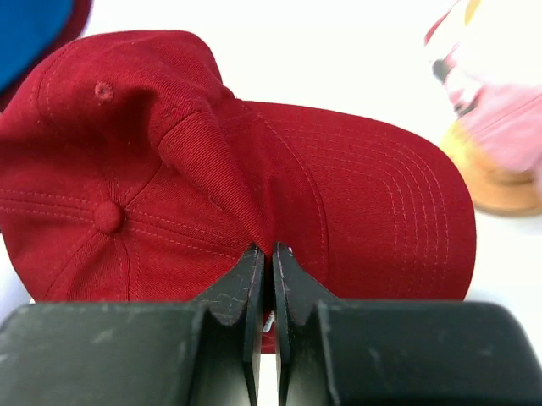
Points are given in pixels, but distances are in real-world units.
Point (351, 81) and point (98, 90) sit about 48 centimeters from each other.
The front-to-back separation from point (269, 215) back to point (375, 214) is 2 centimeters.
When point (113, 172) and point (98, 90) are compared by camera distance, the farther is point (113, 172).
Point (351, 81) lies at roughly 54 centimeters from the camera.
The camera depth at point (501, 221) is 38 centimeters.
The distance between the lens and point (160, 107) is 14 centimeters.
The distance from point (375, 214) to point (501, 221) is 30 centimeters.
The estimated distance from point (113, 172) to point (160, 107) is 5 centimeters.
